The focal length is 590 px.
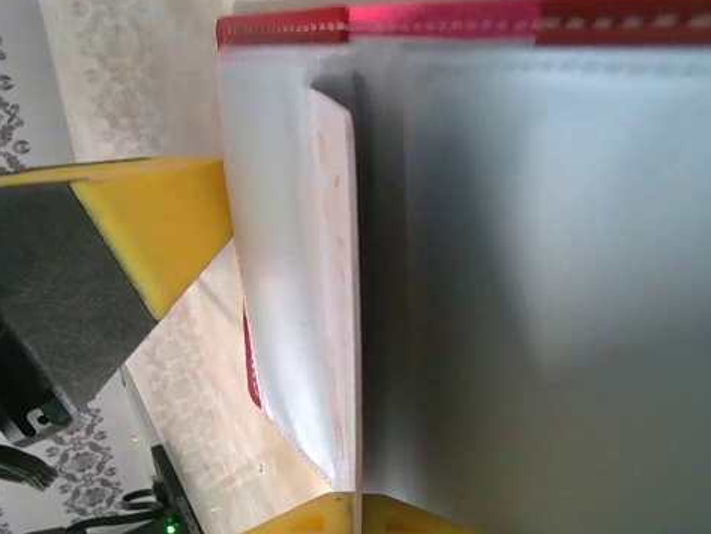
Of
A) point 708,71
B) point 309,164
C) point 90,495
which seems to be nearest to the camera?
point 708,71

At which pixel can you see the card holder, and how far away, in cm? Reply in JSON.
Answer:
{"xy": [656, 12], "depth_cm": 5.4}

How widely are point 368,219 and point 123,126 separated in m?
0.237

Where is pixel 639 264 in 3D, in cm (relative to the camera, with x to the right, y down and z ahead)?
(2.9, 0.0, 6.1)

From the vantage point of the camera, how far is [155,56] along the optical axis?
21.3 centimetres

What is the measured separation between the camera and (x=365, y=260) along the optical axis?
0.107 meters

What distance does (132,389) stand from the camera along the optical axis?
62.1 cm

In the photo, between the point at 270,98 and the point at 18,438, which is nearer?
the point at 270,98

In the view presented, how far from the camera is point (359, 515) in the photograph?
7.4 cm

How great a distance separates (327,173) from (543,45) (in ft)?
0.126

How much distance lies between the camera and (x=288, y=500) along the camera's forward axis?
19.9 centimetres

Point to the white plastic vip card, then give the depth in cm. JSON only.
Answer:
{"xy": [333, 267], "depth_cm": 9.7}

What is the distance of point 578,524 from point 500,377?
22 millimetres

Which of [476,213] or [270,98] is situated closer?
[476,213]

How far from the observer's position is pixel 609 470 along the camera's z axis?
0.070 meters

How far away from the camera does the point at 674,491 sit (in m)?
0.063

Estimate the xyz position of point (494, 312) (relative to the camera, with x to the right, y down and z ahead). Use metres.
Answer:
(0.019, 0.006, 0.082)

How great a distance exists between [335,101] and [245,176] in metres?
0.036

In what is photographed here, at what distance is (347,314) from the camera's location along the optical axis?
0.093m
